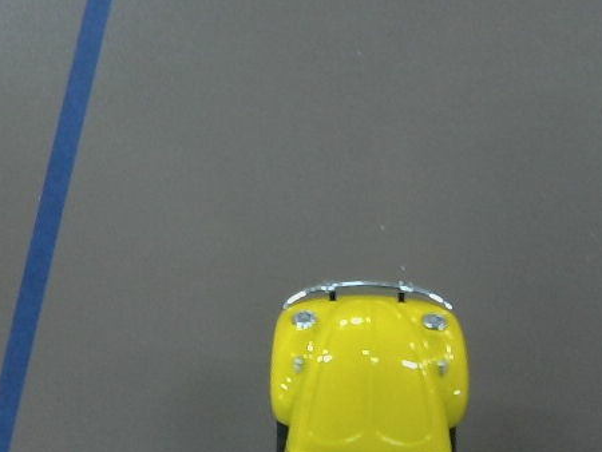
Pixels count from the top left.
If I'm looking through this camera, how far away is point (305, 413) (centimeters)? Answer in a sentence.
Relative to the camera, point (305, 413) sits at a depth of 13.8 cm.
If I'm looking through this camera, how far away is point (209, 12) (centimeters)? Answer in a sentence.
Relative to the camera, point (209, 12) sits at a depth of 24.9 cm.
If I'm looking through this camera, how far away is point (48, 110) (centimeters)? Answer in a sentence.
Relative to the camera, point (48, 110) sits at a depth of 25.1 cm.
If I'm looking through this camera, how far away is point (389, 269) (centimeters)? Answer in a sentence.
Relative to the camera, point (389, 269) sits at a depth of 24.0 cm.
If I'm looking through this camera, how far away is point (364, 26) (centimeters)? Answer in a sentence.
Relative to the camera, point (364, 26) sits at a depth of 24.5 cm.
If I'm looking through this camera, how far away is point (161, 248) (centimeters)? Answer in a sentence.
Relative to the camera, point (161, 248) sits at a depth of 24.6 cm.
